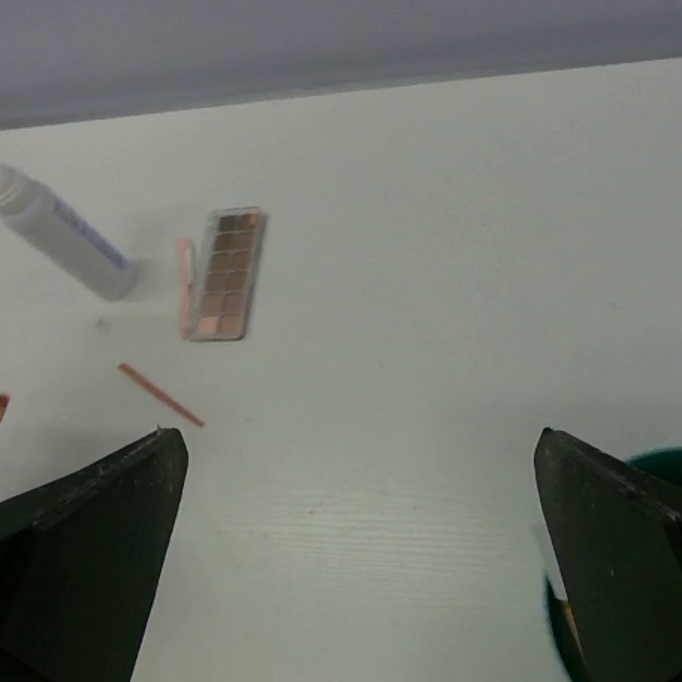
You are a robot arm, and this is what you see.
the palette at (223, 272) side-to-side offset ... Left: 120 mm.
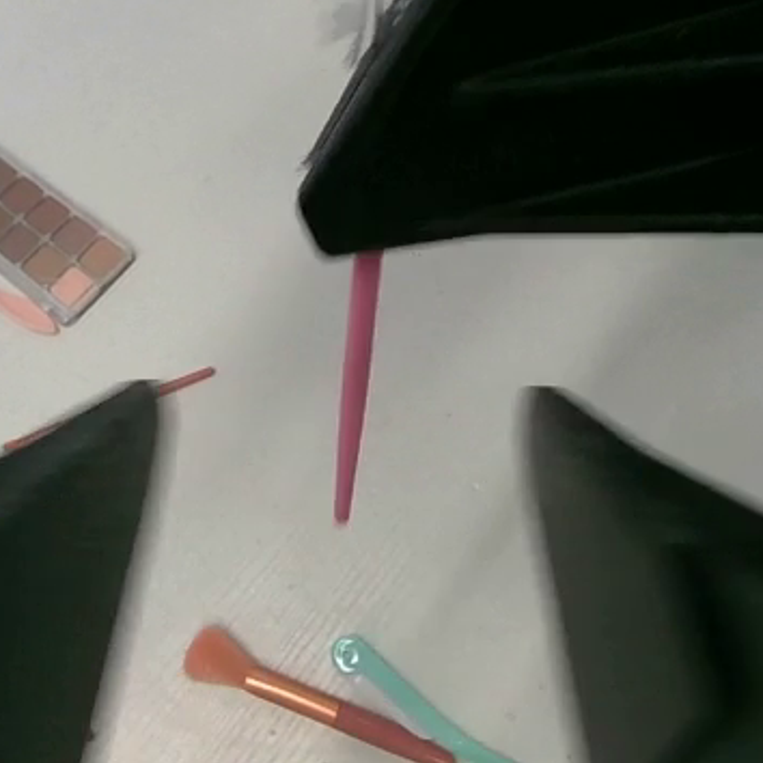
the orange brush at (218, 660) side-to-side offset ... Left: 60 mm.
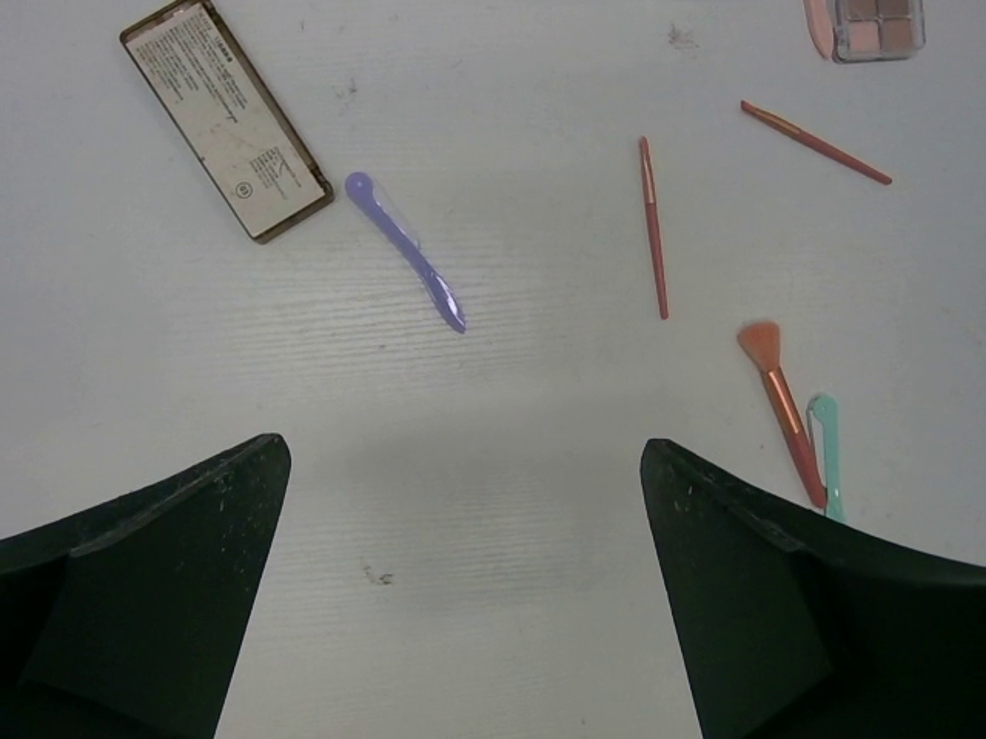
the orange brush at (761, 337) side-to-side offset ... Right: 165 mm.
